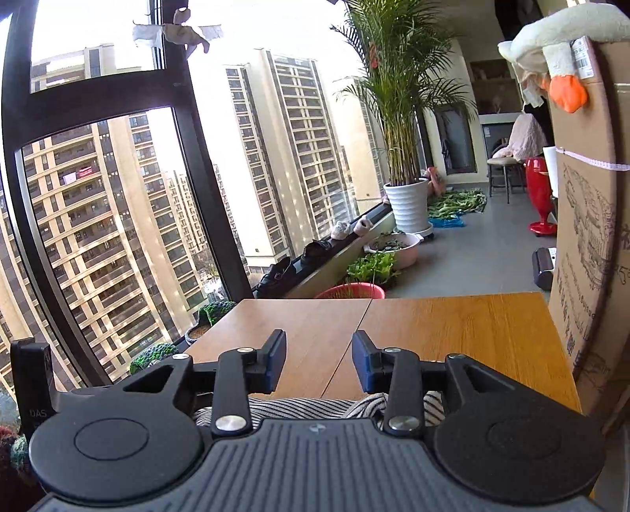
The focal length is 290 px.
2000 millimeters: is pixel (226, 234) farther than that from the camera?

no

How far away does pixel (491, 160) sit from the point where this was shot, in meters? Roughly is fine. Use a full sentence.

From the viewpoint of this photo, pixel (491, 160) is 2.56 meters away.

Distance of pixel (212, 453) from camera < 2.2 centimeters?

no

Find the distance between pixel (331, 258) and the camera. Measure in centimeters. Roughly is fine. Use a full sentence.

In this image, the depth of pixel (331, 258) is roughly 161 centimeters.

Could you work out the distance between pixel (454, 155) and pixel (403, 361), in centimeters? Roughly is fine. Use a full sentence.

From pixel (454, 155) to pixel (403, 361) it is 402 centimeters.

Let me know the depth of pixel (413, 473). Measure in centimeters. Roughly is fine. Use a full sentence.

Pixel (413, 473) appears at a camera distance of 4 centimeters.

